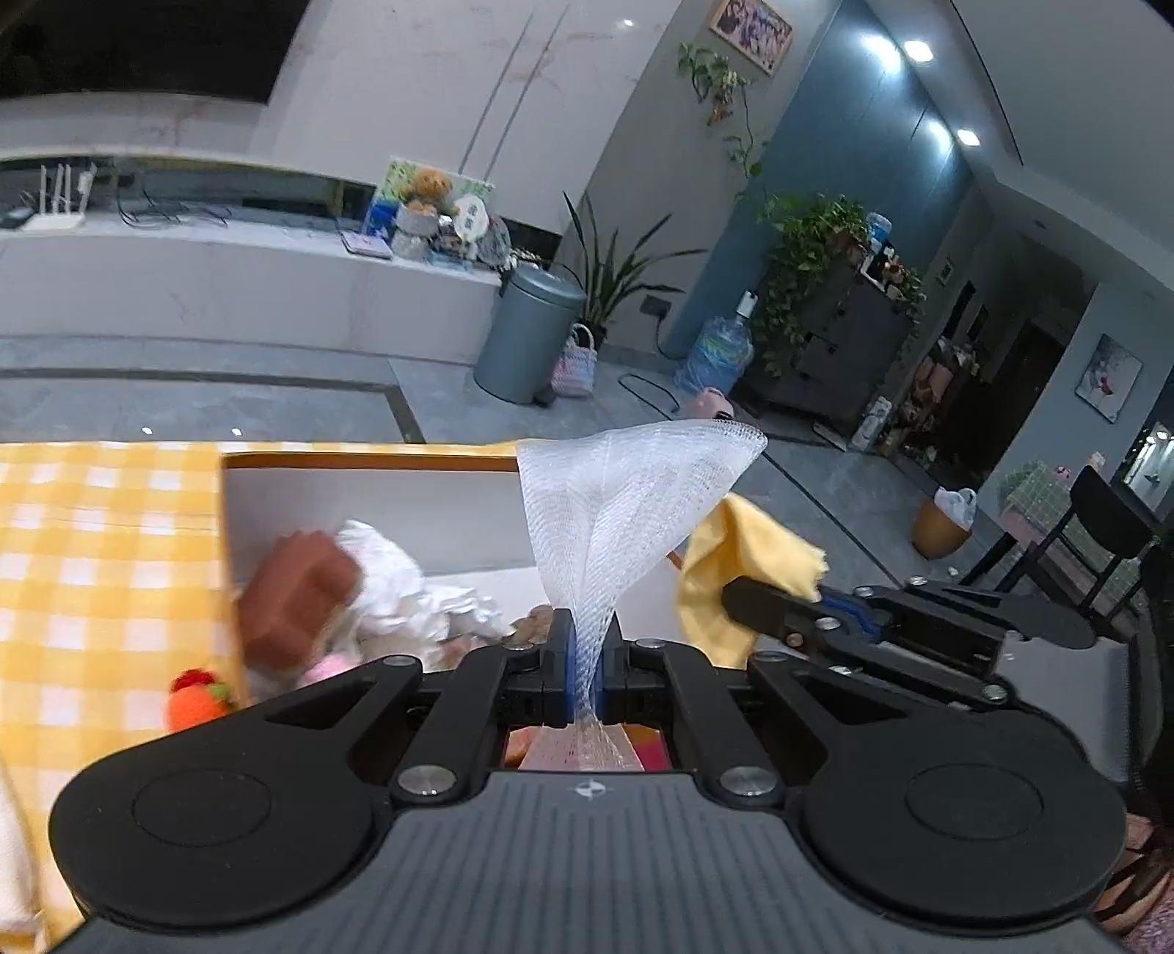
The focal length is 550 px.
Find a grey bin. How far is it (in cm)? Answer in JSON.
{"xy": [540, 306], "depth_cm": 154.4}
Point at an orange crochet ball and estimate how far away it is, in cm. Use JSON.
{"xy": [189, 707], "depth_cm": 21.2}
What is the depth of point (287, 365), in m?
1.361
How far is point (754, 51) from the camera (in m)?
1.661
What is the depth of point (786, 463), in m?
2.348
